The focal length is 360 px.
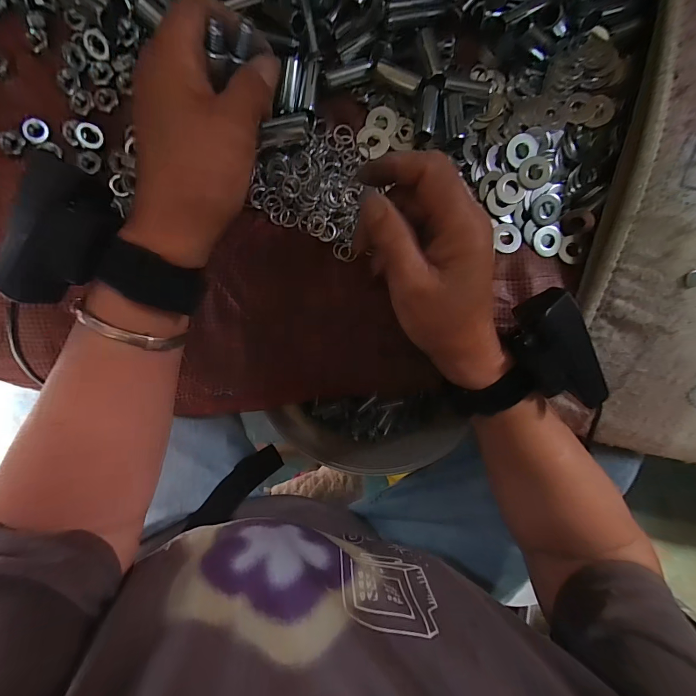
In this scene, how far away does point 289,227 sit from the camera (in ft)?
0.85

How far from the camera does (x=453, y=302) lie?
18.8 centimetres

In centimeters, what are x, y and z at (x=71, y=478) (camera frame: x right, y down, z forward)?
(-15.9, 7.5, 20.5)

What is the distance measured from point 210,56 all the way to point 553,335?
9.17 inches

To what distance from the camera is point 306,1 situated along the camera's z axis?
0.791 ft

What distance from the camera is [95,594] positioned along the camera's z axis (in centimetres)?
18.7

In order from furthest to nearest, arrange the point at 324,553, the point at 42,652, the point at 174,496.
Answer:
the point at 174,496 > the point at 324,553 > the point at 42,652

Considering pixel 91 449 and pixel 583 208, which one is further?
pixel 583 208

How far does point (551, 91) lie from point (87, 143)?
1.068 feet

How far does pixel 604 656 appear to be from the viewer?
20.2cm

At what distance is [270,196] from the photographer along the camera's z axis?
0.830 feet

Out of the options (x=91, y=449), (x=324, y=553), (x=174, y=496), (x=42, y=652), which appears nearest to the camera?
(x=42, y=652)

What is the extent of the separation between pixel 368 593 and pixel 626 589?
6.50 inches

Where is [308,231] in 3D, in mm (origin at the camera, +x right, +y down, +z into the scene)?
(-29, -83, 256)

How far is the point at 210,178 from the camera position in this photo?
17.6cm

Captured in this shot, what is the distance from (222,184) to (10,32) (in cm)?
23.0

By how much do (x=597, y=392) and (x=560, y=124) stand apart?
0.597 ft

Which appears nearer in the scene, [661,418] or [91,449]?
[91,449]

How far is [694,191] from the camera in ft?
0.72

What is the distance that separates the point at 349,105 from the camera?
0.26 metres

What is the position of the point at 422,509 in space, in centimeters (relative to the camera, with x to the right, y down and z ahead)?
(7.8, 16.9, 37.4)

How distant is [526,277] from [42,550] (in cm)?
32.9

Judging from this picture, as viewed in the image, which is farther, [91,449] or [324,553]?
[324,553]
